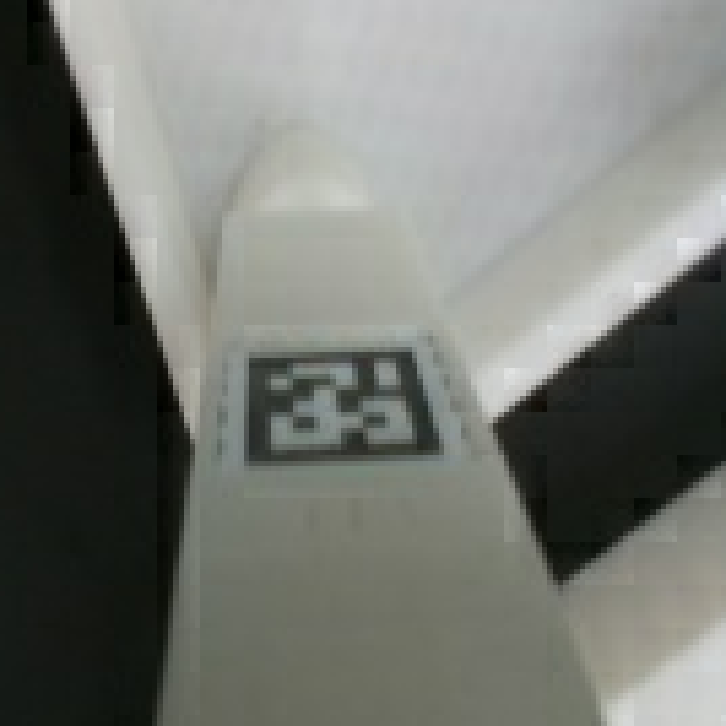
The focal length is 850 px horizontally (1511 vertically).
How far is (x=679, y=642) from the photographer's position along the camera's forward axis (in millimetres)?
183

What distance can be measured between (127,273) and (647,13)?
0.11 metres

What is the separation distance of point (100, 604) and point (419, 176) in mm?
92

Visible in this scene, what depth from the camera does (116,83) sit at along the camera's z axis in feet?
0.49

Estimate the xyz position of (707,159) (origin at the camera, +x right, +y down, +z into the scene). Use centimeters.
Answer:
(6.6, -2.2, 17.2)

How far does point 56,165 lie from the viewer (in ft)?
0.57

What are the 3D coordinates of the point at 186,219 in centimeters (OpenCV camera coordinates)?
(-3.7, -1.7, 17.9)

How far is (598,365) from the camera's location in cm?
20.1

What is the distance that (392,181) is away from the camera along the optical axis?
0.605ft

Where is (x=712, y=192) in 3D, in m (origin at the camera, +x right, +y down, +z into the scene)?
(0.064, -0.018, 0.164)

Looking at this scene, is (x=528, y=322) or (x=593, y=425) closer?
(x=528, y=322)

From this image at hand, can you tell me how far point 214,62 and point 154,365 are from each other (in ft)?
0.13

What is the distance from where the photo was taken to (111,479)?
0.624 ft

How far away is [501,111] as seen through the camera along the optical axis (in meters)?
0.18

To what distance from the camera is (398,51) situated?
0.18 metres

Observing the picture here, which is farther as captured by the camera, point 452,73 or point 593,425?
point 593,425

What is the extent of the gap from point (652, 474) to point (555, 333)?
5.5 cm

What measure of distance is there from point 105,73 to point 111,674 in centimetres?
9.0

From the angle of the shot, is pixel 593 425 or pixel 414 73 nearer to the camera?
pixel 414 73

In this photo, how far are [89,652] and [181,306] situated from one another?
6.8cm

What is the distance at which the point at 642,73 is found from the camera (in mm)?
187
